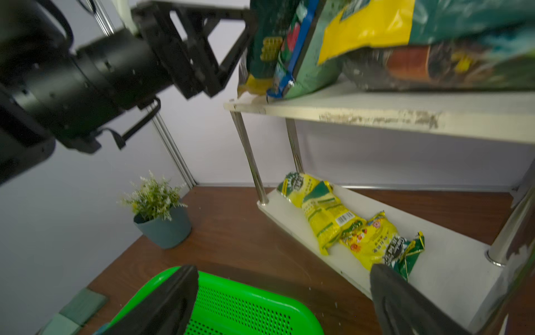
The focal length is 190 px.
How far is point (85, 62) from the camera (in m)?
0.164
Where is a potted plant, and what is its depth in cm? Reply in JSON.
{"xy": [160, 219], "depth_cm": 54.6}
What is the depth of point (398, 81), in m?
0.167
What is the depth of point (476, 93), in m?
0.144
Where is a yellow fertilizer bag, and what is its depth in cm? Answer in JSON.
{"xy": [329, 218], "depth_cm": 40.4}
